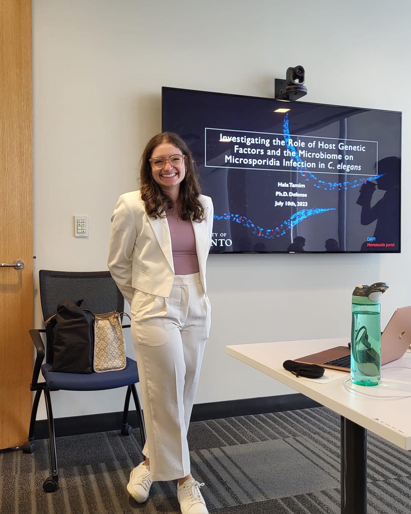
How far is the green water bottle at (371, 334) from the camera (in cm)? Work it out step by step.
Edge pixels: (370, 285), (361, 386)
True size ≈ 26.7 cm
Apparent size = √((370 − 361)² + (386 − 285)²) = 101 px
Focal length ≈ 480 px
Distance = focal length × true size / apparent size = 480 × 26.7 / 101 = 126.9 cm
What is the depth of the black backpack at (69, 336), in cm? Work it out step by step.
Edge pixels: (69, 301), (69, 373)
True size ≈ 37.0 cm
Apparent size = 373 − 301 = 72 px
Distance = focal length × true size / apparent size = 480 × 37.0 / 72 = 246.7 cm
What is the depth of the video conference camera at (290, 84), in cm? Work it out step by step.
Edge pixels: (290, 67), (290, 101)
True size ≈ 22.4 cm
Apparent size = 101 − 67 = 34 px
Distance = focal length × true size / apparent size = 480 × 22.4 / 34 = 316.2 cm
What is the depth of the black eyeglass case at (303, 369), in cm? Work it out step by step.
Edge pixels: (283, 366), (323, 373)
True size ≈ 11.7 cm
Apparent size = √((323 − 283)² + (373 − 366)²) = 41 px
Distance = focal length × true size / apparent size = 480 × 11.7 / 41 = 137.0 cm
